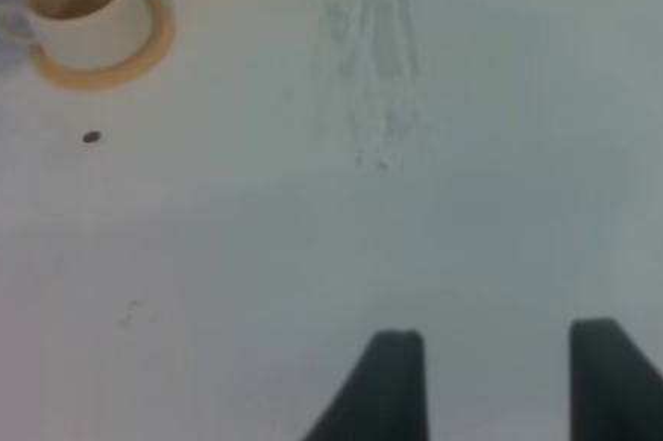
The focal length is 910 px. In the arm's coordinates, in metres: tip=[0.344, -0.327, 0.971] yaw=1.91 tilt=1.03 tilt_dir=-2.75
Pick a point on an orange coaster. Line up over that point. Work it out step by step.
Orange coaster: at (146, 59)
Spot straight below the gripper: below the image
Error right in the image ≈ -0.181 m
Error up in the image ≈ 0.269 m
Image right, in the arm's axes = (cos(yaw), sin(yaw)) = (cos(1.91), sin(1.91)) = (-0.333, 0.943)
Image up, in the arm's axes = (-sin(yaw), cos(yaw)) = (-0.943, -0.333)
Move = error right × image right + error up × image up = -0.181 × (-0.333, 0.943) + 0.269 × (-0.943, -0.333) = (-0.193, -0.260) m
New position = tip + move = (0.344, -0.327) + (-0.193, -0.260) = (0.151, -0.587) m
Distance to move = √((-0.193)² + (-0.260)²) = 0.324 m
Lined up already (within 0.02 m)? 0.324 ≥ 0.02, so no
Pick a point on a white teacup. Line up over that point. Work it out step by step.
White teacup: at (90, 23)
Spot straight below the gripper: below the image
Error right in the image ≈ -0.191 m
Error up in the image ≈ 0.258 m
Image right, in the arm's axes = (cos(yaw), sin(yaw)) = (cos(1.91), sin(1.91)) = (-0.333, 0.943)
Image up, in the arm's axes = (-sin(yaw), cos(yaw)) = (-0.943, -0.333)
Move = error right × image right + error up × image up = -0.191 × (-0.333, 0.943) + 0.258 × (-0.943, -0.333) = (-0.180, -0.266) m
New position = tip + move = (0.344, -0.327) + (-0.180, -0.266) = (0.164, -0.593) m
Distance to move = √((-0.180)² + (-0.266)²) = 0.321 m
Lined up already (within 0.02 m)? 0.321 ≥ 0.02, so no
